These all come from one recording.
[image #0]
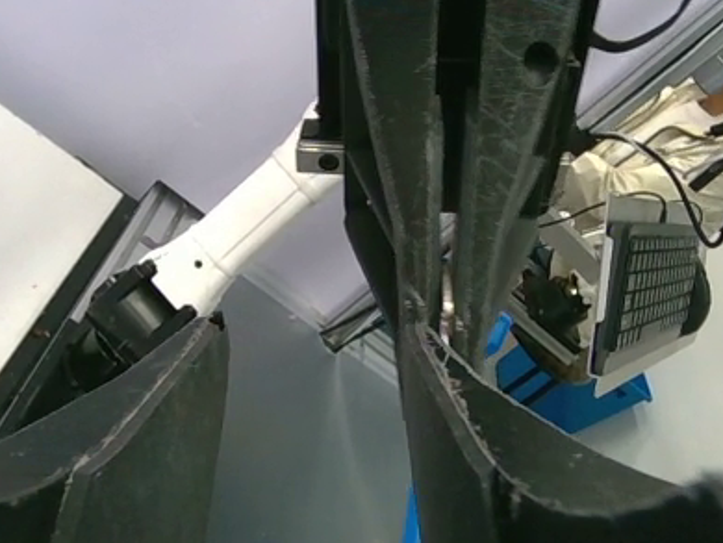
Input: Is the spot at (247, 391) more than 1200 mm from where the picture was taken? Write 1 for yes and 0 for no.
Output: 0
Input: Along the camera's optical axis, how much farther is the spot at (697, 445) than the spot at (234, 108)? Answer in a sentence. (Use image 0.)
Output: The range offset of the spot at (697, 445) beyond the spot at (234, 108) is 1720 mm.
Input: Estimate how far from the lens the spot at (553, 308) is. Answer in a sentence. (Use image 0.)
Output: The range from the camera to the spot at (553, 308) is 1539 mm.
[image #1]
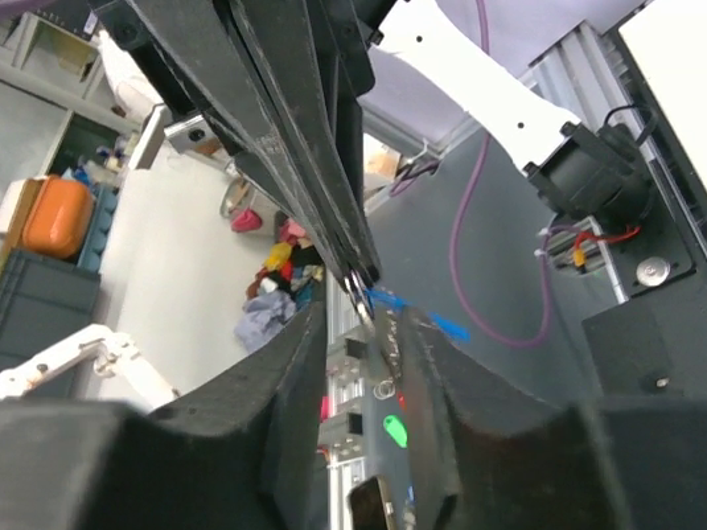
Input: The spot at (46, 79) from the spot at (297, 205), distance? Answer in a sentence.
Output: The distance separating the spot at (46, 79) and the spot at (297, 205) is roughly 3040 mm.
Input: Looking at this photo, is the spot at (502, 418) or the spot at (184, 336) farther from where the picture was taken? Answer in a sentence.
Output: In terms of distance to the camera, between the spot at (502, 418) and the spot at (184, 336) the larger belongs to the spot at (184, 336).
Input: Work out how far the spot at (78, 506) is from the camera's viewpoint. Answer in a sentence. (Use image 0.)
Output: The image puts the spot at (78, 506) at a depth of 72 mm.
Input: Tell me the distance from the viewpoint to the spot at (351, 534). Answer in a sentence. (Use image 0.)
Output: Seen from the camera, the spot at (351, 534) lies at a depth of 785 mm.
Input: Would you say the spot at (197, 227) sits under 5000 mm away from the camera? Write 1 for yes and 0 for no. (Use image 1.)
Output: 1
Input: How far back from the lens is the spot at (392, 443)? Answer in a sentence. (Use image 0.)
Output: Measured from the camera, the spot at (392, 443) is 926 mm away.
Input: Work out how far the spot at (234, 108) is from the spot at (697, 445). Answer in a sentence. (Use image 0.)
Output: The 3D distance between the spot at (234, 108) and the spot at (697, 445) comes to 2288 mm.
